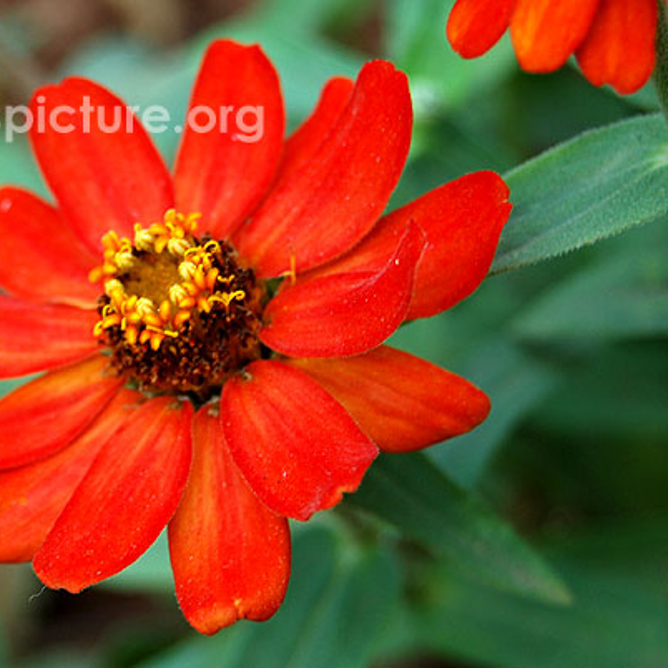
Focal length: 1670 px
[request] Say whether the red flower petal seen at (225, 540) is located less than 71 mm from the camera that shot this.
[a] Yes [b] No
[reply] [b]
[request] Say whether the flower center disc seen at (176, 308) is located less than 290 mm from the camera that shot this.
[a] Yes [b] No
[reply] [a]
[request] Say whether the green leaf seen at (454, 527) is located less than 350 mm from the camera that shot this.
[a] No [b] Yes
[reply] [b]
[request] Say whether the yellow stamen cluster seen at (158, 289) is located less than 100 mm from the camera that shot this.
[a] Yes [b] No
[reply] [b]
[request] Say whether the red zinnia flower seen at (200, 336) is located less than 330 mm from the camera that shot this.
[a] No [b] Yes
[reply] [b]
